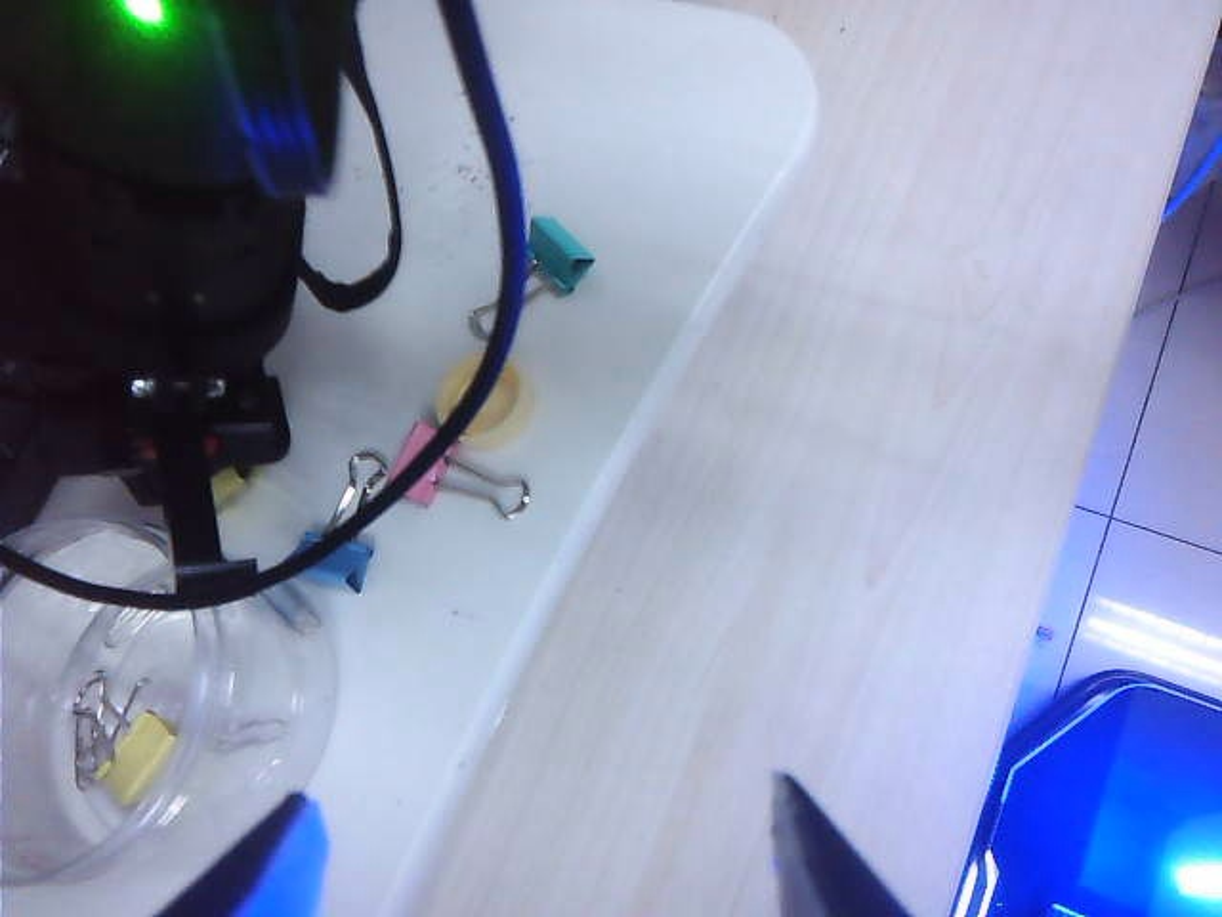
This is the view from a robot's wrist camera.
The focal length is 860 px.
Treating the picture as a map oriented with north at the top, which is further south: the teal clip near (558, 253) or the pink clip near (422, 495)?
the pink clip
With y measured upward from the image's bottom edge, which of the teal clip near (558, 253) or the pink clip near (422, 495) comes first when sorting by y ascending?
the pink clip
